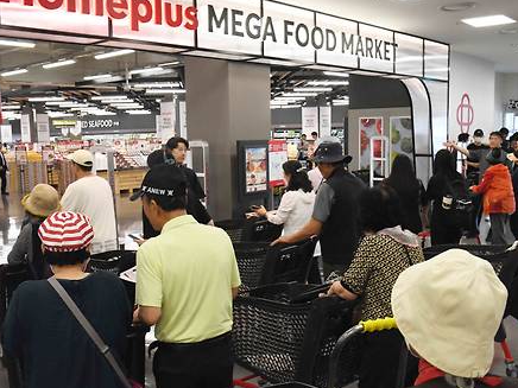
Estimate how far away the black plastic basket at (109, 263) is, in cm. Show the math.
Edges: (88, 263), (136, 263)
Physical size ≈ 32.8 cm
Size in the image = 136 - 88 = 48 px
Focal length ≈ 580 px
Depth = focal length × physical size / size in the image = 580 × 32.8 / 48 = 396.3 cm
